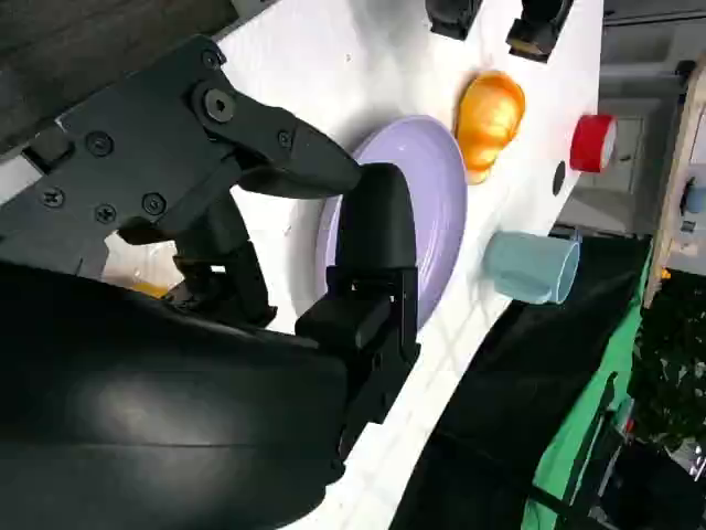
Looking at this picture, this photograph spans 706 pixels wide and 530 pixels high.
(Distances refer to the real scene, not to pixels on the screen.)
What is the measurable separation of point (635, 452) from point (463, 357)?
3226 mm

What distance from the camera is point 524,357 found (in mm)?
972

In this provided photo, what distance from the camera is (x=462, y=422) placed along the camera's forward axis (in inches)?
36.20

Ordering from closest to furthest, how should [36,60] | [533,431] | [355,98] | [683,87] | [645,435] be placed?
[355,98] < [36,60] < [533,431] < [683,87] < [645,435]

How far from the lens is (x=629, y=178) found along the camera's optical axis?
1.915 meters

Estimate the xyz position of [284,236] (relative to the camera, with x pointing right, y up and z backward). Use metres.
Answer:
(-0.045, 0.021, -0.279)

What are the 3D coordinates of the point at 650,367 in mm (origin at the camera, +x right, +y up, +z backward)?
(2769, -914, -3992)

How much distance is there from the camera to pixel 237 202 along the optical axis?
0.245 m

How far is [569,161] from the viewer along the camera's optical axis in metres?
0.723

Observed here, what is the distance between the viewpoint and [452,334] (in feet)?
1.746

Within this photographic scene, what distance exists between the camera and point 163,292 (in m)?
0.223

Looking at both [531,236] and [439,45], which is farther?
[531,236]

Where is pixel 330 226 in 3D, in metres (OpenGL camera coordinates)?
(-0.014, 0.027, -0.272)

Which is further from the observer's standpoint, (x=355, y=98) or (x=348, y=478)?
(x=348, y=478)

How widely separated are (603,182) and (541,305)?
4.167 feet

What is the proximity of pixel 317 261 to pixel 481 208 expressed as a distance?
0.943 ft

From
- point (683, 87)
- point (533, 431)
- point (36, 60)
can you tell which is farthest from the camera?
point (683, 87)

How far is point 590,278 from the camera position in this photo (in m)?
1.063

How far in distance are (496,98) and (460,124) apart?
1.49 inches

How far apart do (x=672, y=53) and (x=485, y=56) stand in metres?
2.094

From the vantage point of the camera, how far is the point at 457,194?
1.318 ft

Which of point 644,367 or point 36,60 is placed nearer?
point 36,60
